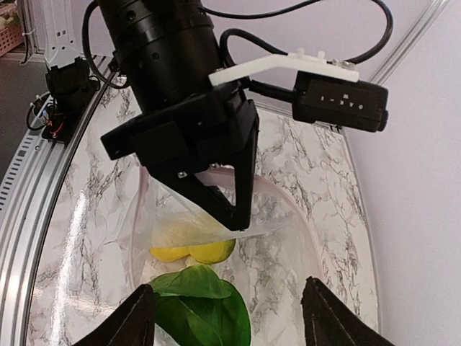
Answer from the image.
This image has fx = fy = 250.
**Question:** find the forward offset of the fruit @ (x=215, y=252) from the fingertips along the gripper's pointing direction
Reply in plain English.
**Answer:** The fruit @ (x=215, y=252): 6.7 inches.

**Question:** I need to center on the fruit @ (x=215, y=252). Shift left or right? Reply in plain English.
**Answer:** Confirmed: left.

